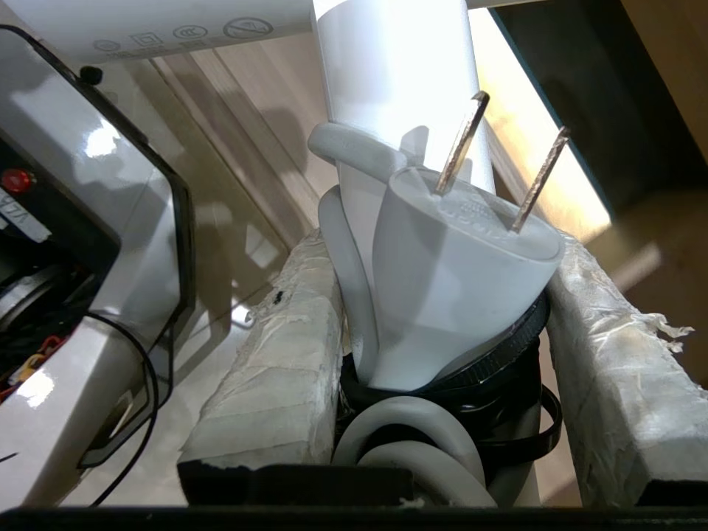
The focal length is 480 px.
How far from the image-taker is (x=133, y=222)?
584 millimetres

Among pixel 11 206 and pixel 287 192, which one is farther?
pixel 287 192

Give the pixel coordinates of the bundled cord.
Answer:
[409,428]

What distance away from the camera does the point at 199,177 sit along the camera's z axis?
81.6cm

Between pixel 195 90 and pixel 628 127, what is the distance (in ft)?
2.16

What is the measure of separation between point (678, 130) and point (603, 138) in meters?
0.10

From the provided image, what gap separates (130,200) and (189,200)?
64mm

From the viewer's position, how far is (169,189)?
587mm

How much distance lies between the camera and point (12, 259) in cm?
58.4

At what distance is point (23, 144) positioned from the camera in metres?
0.57

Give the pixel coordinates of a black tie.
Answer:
(511,413)

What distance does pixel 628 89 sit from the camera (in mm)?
597

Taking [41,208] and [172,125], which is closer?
[41,208]

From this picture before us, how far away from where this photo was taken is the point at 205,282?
84.5cm

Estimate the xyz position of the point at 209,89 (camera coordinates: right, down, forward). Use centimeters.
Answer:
(-23.2, -28.6, 80.3)

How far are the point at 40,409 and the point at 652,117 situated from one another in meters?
0.85

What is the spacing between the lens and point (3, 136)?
55.9 centimetres

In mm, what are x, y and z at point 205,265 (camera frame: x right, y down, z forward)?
(-250, 0, 843)
